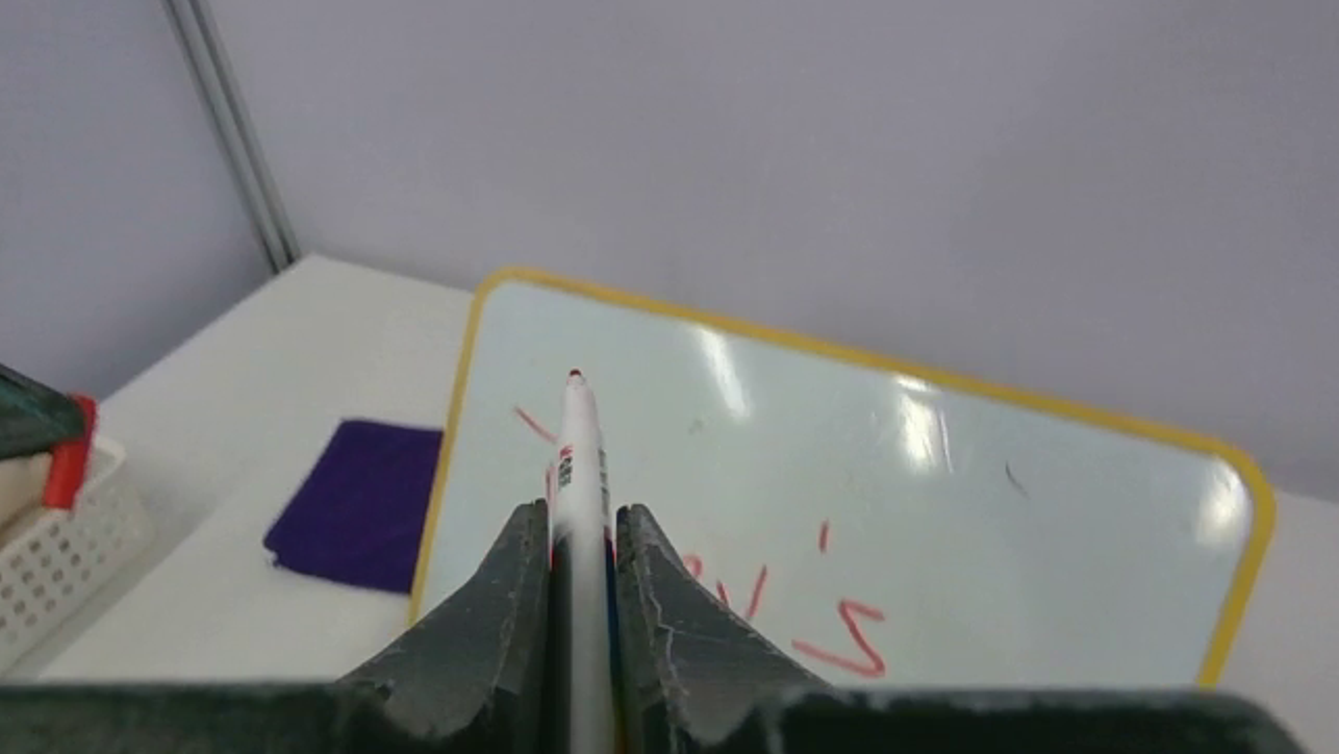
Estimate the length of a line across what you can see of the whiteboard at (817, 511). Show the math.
Physical size ≈ 34.8 cm
Opposite edges: (447, 435), (1244, 600)
Size in pixels = √((1244 − 447)² + (600 − 435)²) = 814 px
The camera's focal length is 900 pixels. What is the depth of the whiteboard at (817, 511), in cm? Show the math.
Distance from the camera = focal length × physical size ÷ size in pixels = 900 × 34.8 ÷ 814 = 38.5 cm
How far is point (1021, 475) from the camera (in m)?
0.339
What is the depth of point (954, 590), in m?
0.351
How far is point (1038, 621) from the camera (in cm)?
33.7
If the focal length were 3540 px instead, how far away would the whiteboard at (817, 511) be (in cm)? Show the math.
Distance from the camera = focal length × physical size ÷ size in pixels = 3540 × 34.8 ÷ 814 = 151.3 cm
